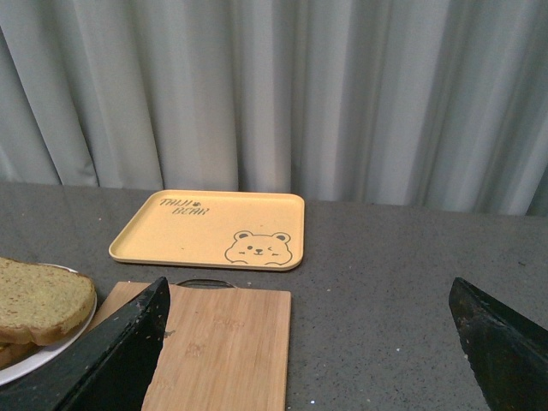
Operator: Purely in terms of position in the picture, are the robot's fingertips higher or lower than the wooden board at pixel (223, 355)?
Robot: Higher.
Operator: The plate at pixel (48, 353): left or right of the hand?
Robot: Left.
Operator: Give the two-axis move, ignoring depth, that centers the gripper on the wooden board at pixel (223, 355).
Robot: 6.3 cm left, then 25.1 cm down.
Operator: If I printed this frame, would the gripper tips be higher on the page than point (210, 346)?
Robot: Yes.
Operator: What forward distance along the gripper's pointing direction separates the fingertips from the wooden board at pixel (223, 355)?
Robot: Roughly 16.3 cm.
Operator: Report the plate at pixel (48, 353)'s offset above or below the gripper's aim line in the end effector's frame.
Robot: 25.2 cm down.
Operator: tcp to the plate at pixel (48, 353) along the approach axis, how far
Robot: Roughly 16.5 cm.
